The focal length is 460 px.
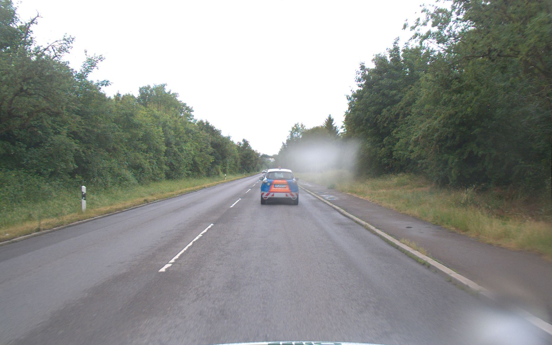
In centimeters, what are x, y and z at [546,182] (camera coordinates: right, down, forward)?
(1057, 50, 1845)

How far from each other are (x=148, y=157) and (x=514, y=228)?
3392 cm

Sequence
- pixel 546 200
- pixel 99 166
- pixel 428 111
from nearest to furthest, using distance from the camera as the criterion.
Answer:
pixel 546 200
pixel 428 111
pixel 99 166

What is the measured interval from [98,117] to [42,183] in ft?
24.1

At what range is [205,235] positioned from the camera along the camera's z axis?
10549 mm

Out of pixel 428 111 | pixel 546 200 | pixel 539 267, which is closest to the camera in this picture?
pixel 539 267

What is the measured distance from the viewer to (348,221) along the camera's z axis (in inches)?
557

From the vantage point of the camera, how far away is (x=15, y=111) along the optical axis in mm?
18880

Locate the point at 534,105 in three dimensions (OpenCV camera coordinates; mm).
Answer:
(10285, -2464, 18790)

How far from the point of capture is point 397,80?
33.0 meters

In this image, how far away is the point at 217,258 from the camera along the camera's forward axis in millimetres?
7917

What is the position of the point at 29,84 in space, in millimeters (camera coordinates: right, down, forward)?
(-9759, -3160, 18037)

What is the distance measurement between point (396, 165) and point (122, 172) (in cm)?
1896

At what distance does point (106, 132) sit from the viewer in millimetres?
26841

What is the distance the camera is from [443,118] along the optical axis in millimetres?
20457

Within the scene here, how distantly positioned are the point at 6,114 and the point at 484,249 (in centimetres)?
1844

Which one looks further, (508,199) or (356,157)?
(356,157)

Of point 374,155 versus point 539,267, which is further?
point 374,155

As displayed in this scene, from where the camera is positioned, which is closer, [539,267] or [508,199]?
[539,267]

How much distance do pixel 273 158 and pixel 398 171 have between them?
15856 millimetres

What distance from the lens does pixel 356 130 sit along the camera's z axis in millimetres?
35609

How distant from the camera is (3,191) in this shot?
1777 centimetres

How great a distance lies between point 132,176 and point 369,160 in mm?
17325
